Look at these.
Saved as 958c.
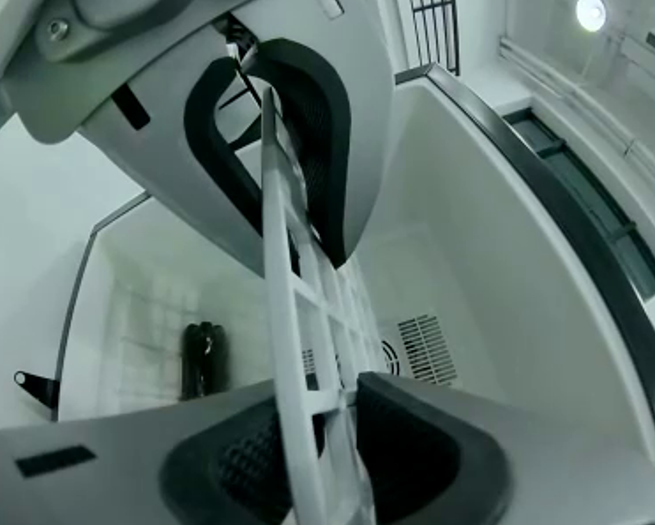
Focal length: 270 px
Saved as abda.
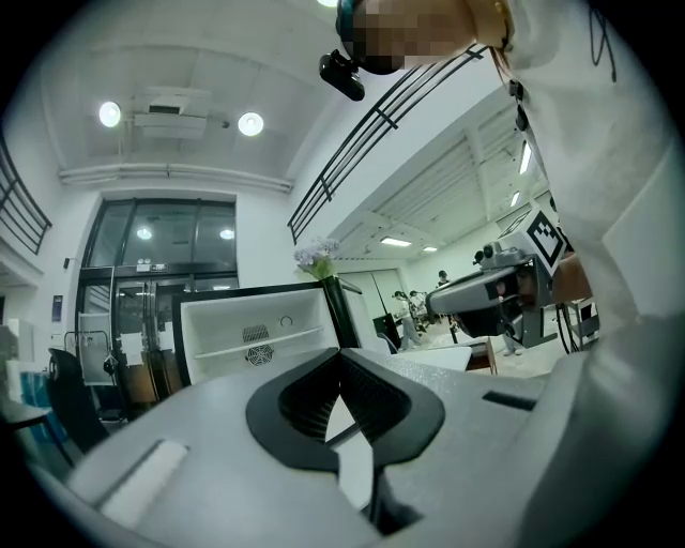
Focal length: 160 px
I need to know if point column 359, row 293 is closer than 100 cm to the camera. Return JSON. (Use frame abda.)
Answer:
{"value": true}
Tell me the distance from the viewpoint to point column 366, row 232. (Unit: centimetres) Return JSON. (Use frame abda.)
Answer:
{"value_cm": 312.8}
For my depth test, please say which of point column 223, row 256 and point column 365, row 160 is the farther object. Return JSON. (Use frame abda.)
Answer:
{"value": "point column 223, row 256"}
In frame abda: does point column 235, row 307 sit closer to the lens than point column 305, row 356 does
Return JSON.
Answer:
{"value": false}
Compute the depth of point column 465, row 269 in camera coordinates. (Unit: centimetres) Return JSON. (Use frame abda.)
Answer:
{"value_cm": 474.9}
